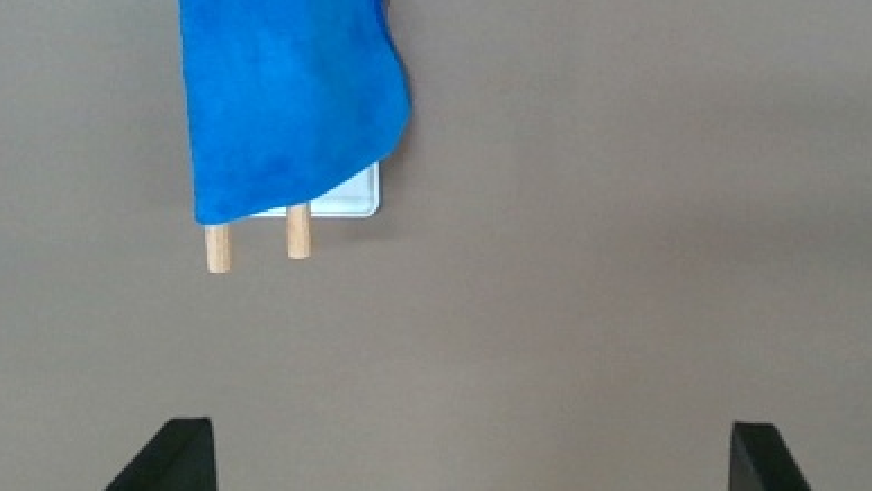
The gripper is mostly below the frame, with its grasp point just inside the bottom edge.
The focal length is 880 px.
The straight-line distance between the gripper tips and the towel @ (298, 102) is 386 mm.
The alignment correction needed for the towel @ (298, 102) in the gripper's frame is 126 mm to the left and 56 mm up.
